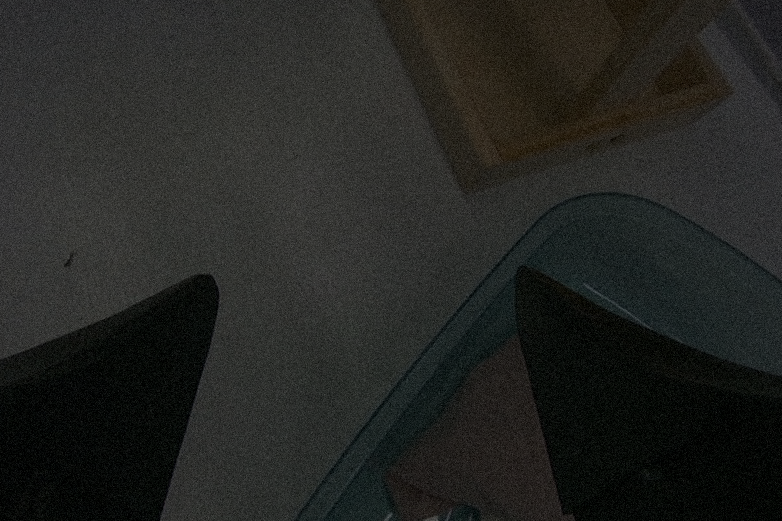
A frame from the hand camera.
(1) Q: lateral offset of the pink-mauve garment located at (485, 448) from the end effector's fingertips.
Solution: 6.7cm right
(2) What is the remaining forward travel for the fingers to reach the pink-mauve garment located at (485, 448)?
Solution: 1.0cm
